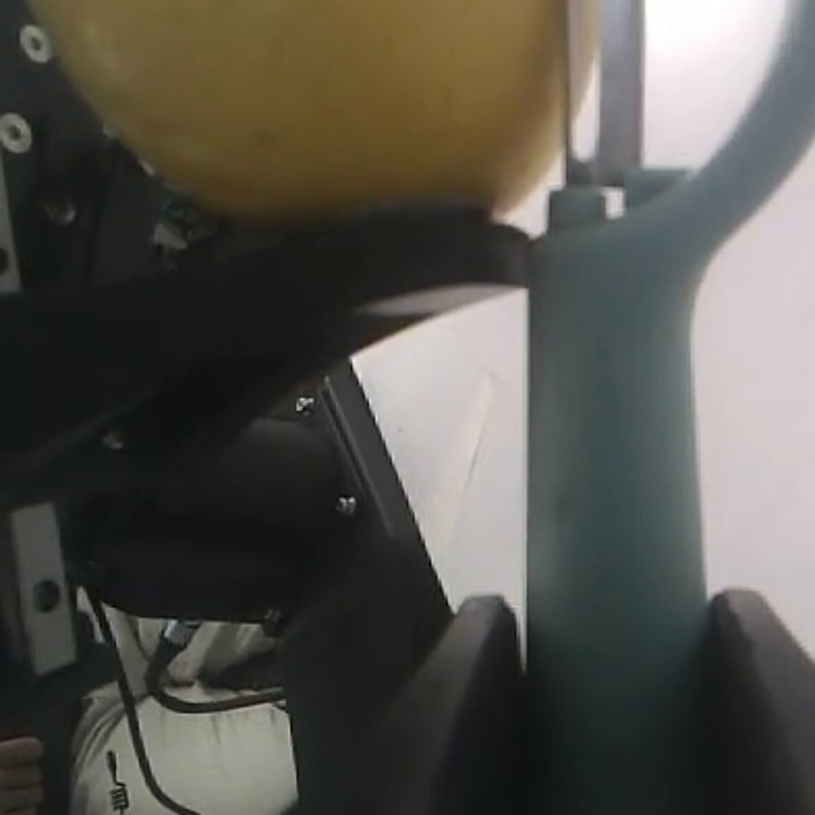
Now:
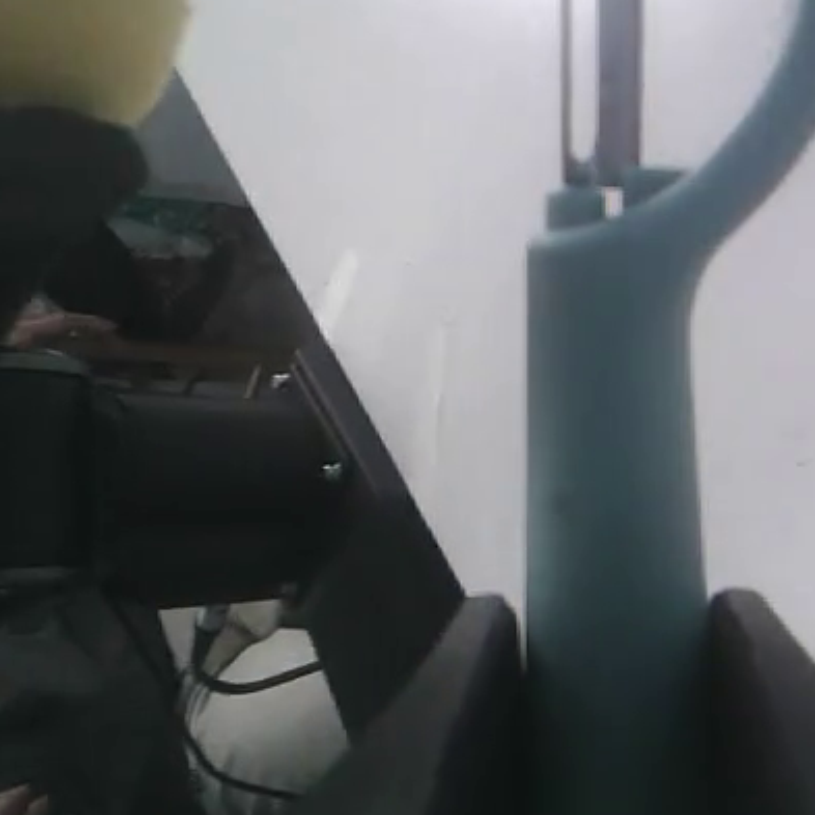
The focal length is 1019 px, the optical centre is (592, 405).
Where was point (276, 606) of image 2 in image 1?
[255, 631]
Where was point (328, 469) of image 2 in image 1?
[343, 502]
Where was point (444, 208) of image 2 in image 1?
hidden
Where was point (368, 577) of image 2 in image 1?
[364, 615]
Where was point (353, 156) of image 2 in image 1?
hidden
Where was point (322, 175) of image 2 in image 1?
hidden
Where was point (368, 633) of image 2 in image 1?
[353, 671]
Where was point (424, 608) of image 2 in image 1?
[420, 656]
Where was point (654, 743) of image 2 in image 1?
on the gripper
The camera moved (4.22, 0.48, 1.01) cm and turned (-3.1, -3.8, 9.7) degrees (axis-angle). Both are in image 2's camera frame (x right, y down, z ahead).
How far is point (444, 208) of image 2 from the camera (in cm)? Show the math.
Match in image 1: hidden, so can't triangulate
Depth by eye ≈ 42.1 cm
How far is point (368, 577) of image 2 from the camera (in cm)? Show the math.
Match in image 1: (364, 615)
Lens distortion: small
Corrected for the turn = (364, 615) rotated by (3.1, 3.8, -9.7) degrees = (469, 585)
Disparity in x = 469 − 368 = 101 px
Pixels from centre = 469 − 592 = -123 px
Depth = (focal length × move right − pixels from centre × move ahead) ÷ disparity = (1019 × 4.22 − (-123) × 1.01) ÷ 101 = (4300.18 − (-124.23)) ÷ 101 = 4424.41 ÷ 101 = 43.8 cm
